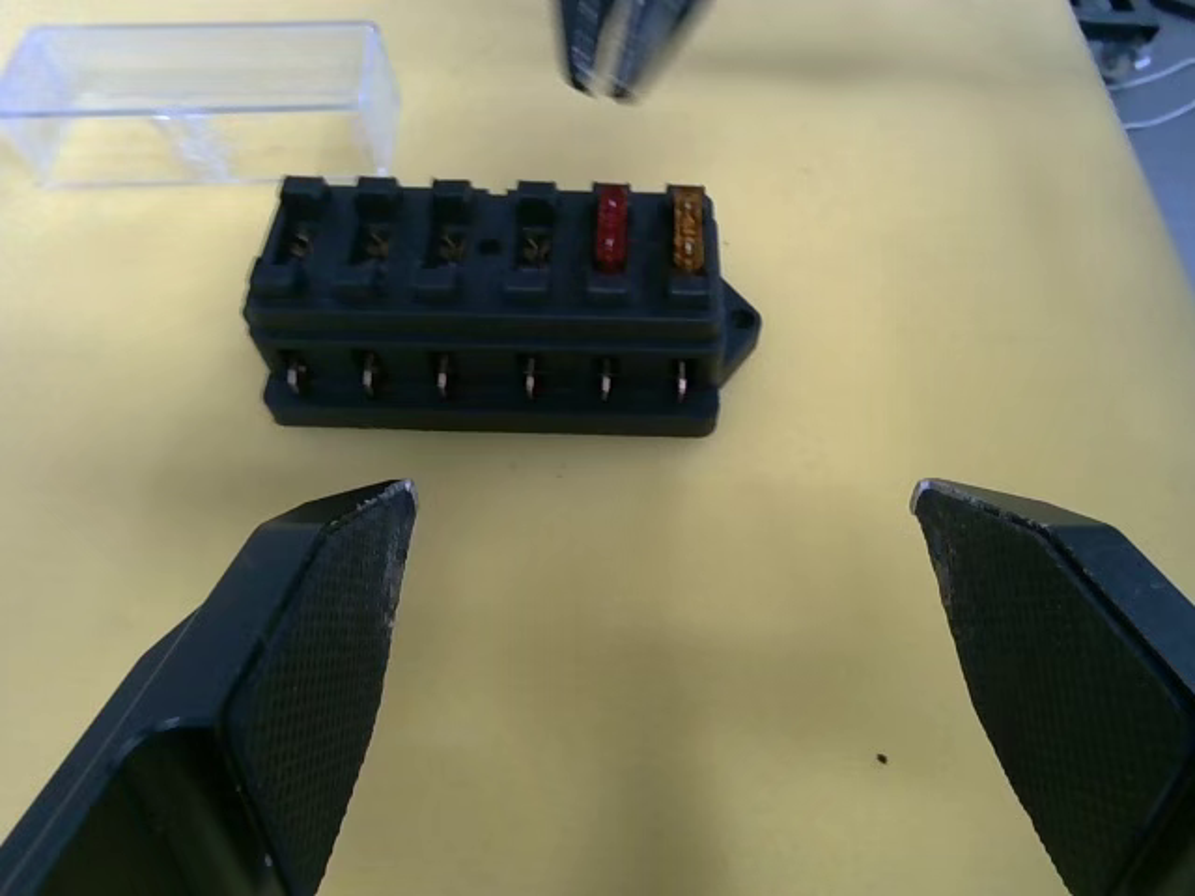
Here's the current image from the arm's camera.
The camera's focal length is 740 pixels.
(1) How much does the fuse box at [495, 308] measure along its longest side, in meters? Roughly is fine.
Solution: 0.10 meters
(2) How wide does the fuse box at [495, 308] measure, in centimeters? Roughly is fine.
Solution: 5 centimeters
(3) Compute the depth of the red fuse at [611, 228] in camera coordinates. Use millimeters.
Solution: 139 millimeters
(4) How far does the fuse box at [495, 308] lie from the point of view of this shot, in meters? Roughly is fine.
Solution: 0.13 meters
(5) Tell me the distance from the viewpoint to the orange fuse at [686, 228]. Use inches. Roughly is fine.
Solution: 5 inches
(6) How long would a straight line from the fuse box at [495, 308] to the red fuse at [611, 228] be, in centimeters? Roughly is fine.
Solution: 3 centimeters
